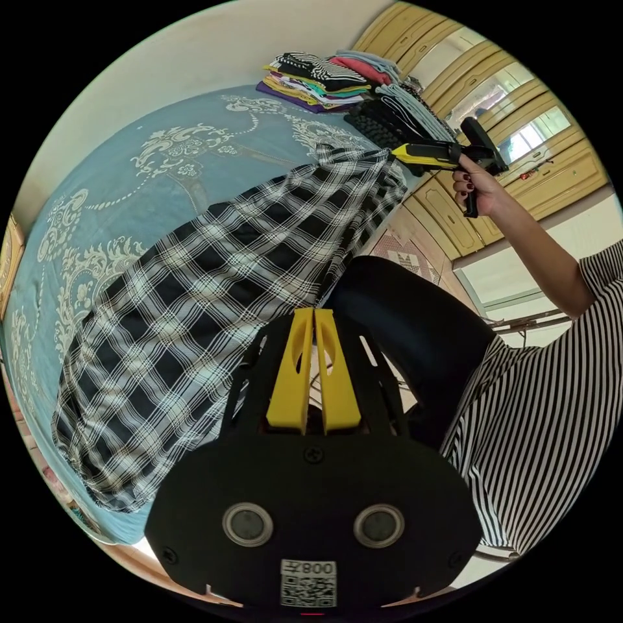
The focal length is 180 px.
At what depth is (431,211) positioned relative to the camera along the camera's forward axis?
1432mm

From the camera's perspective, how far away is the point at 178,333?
0.809 feet

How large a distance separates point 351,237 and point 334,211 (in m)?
0.08

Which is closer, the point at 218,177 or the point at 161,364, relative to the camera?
the point at 161,364

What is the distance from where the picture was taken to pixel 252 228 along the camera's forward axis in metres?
0.32

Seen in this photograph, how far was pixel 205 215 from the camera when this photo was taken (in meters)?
0.29

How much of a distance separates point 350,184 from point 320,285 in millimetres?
331

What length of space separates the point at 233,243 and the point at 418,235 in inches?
72.77

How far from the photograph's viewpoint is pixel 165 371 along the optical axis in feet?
0.74

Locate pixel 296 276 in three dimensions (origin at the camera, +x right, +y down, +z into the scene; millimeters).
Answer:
(-35, -75, 325)

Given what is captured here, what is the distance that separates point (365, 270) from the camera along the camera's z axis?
371 mm

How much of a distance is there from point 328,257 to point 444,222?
1.89 metres

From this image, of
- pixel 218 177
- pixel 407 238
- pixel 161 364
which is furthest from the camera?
pixel 407 238

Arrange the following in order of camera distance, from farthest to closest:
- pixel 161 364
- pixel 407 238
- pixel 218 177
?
1. pixel 407 238
2. pixel 218 177
3. pixel 161 364

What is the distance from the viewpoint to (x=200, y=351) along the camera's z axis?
0.25 m

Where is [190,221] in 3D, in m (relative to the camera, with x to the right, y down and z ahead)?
(-0.250, -0.192, 0.284)

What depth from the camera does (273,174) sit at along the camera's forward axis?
0.37 m

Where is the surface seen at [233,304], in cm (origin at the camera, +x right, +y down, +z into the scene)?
(-13.8, -2.3, 28.8)

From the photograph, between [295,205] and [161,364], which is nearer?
[161,364]

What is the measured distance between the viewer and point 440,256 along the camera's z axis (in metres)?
1.66

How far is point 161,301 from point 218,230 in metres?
0.17

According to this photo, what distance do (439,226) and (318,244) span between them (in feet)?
6.25
